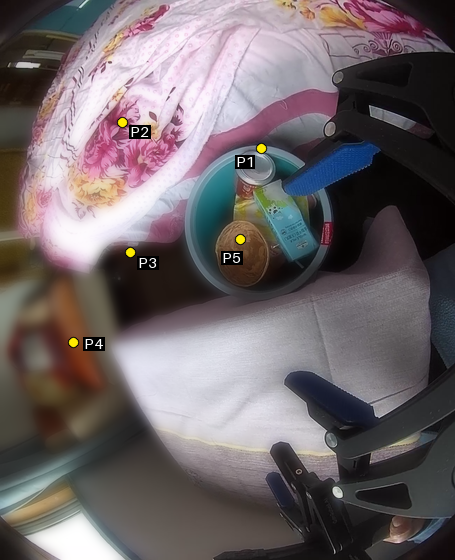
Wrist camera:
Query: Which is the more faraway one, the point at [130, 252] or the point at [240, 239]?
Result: the point at [130, 252]
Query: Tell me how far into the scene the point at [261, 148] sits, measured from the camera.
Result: 26.5 cm
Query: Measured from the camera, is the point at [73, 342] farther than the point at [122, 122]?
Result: yep
